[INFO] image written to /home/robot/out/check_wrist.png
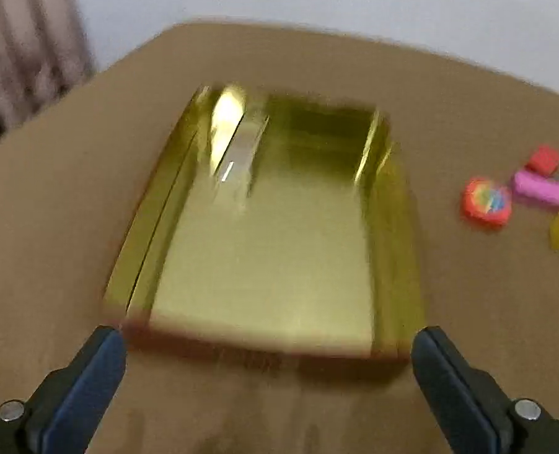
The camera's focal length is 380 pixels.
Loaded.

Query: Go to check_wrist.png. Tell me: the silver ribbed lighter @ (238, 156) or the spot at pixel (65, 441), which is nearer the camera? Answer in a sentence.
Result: Pretty sure it's the spot at pixel (65, 441).
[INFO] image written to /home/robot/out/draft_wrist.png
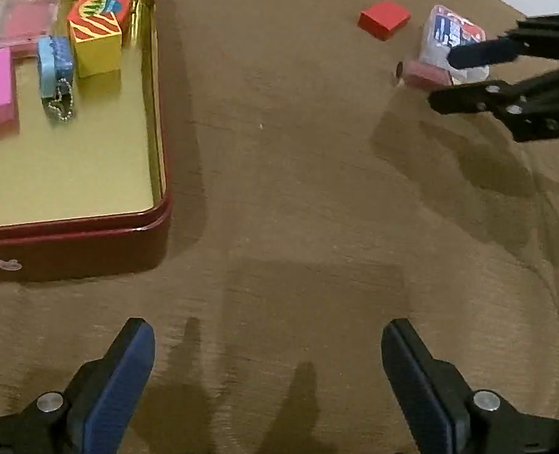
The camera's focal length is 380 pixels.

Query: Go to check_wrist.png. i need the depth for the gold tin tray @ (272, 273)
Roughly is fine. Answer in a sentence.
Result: The depth is 0.26 meters.
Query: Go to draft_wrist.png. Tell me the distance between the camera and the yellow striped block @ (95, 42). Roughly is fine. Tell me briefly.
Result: Approximately 0.20 meters.
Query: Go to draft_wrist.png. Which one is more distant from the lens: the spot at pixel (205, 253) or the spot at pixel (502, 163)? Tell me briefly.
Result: The spot at pixel (502, 163), by depth.
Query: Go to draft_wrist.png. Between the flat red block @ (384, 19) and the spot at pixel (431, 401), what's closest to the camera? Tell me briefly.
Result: Closer: the spot at pixel (431, 401)
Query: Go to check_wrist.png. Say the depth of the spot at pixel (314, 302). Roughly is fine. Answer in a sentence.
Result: I'd say 0.25 meters.
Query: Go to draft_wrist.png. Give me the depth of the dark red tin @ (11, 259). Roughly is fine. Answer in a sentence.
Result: That's 0.13 meters.
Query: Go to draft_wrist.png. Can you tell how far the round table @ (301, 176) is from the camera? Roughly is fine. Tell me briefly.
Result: Roughly 0.22 meters from the viewpoint.
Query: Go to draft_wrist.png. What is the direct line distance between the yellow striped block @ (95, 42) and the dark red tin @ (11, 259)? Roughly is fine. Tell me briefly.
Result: approx 0.15 meters
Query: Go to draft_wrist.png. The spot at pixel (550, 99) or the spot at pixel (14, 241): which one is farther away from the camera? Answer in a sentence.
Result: The spot at pixel (550, 99) is further away.
